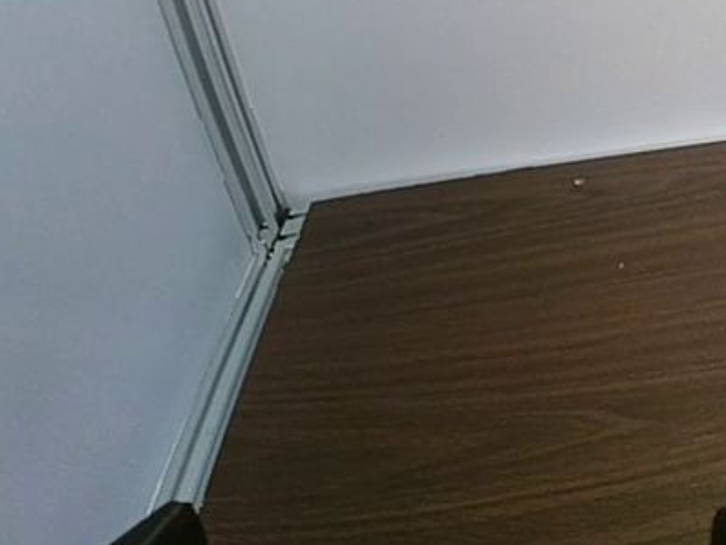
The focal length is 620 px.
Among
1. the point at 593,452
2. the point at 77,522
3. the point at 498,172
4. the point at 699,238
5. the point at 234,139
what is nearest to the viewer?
the point at 593,452

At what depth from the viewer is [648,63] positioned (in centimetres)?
39.3

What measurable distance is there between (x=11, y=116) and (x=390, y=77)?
0.270 m

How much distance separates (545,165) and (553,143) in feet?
0.085

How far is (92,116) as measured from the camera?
0.324 m

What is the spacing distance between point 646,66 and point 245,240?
0.342 m

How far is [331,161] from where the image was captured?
19.07 inches

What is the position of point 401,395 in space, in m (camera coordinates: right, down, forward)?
(0.018, 0.059, 0.291)

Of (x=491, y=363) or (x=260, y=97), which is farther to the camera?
(x=260, y=97)

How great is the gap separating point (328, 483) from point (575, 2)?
0.346 m

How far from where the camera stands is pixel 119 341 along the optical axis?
328 millimetres

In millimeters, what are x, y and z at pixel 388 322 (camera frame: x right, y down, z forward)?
(14, 28, 337)

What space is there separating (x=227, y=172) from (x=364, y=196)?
0.113 meters

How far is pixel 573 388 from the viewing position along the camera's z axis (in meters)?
0.262

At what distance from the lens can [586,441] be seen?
0.239 meters

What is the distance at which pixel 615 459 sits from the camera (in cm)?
22.7

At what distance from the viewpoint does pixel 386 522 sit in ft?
0.777

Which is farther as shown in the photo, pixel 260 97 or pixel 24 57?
pixel 260 97

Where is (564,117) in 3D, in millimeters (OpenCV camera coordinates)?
(149, -115, 429)

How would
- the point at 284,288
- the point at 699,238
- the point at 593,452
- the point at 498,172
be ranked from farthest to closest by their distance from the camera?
the point at 498,172 → the point at 284,288 → the point at 699,238 → the point at 593,452

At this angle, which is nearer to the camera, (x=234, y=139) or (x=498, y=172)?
(x=498, y=172)

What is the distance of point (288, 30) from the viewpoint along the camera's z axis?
429mm

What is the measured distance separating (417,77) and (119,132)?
214 mm
